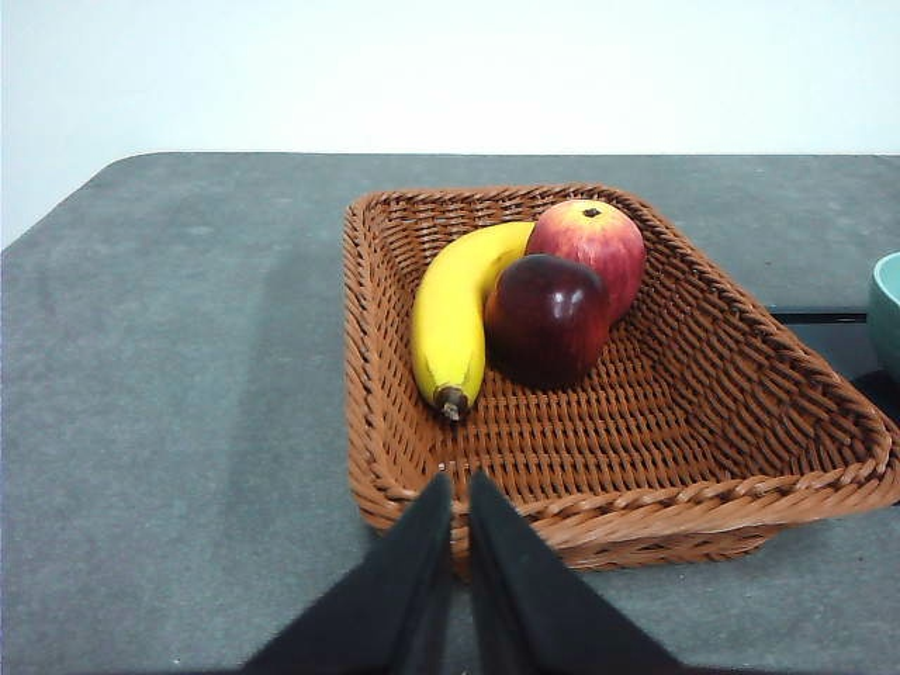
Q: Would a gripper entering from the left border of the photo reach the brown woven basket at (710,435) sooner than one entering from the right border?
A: no
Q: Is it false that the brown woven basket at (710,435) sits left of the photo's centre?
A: yes
